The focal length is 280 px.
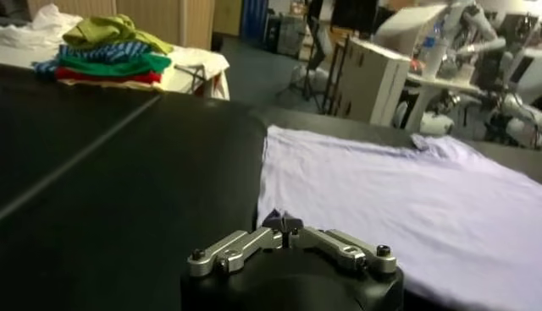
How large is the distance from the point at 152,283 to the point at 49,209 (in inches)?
6.36

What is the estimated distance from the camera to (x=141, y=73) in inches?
26.02

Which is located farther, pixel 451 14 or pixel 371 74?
pixel 451 14

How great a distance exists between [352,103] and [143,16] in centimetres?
156.8

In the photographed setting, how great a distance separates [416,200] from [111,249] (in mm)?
412

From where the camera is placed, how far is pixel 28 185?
33.3 centimetres

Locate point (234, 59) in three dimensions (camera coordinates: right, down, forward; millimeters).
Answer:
(-633, -1649, 4737)

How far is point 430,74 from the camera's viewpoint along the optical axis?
1.413 m

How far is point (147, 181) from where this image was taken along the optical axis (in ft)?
1.230

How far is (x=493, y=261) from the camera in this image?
332mm

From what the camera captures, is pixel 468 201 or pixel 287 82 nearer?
pixel 468 201

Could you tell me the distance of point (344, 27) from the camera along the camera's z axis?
211.1 centimetres

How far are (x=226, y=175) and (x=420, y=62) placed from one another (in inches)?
58.44

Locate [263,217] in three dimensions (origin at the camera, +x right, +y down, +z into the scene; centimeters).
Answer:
(-0.9, 7.6, 34.4)

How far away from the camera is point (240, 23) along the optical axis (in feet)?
23.340

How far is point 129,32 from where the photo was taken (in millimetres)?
689

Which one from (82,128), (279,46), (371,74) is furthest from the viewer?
(279,46)

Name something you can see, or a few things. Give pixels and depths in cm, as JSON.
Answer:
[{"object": "T-shirt", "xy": [398, 182], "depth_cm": 46.4}]
